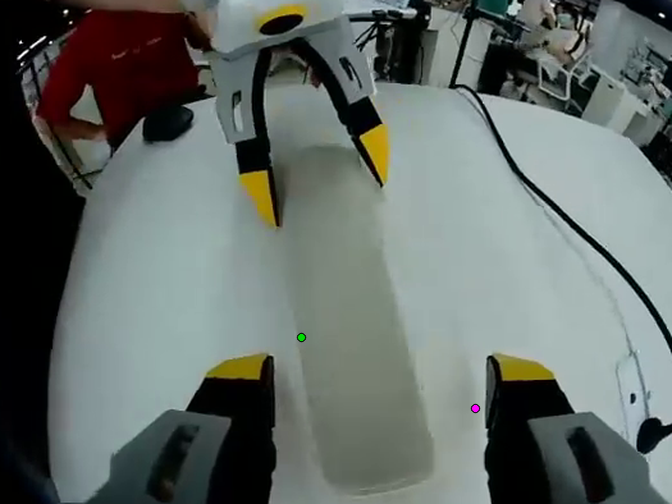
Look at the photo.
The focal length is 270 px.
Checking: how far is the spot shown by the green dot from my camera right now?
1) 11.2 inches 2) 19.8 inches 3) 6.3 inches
3
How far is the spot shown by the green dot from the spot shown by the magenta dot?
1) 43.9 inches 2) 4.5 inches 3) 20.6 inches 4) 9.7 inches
2
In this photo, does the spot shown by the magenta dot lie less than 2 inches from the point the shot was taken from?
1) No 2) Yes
1
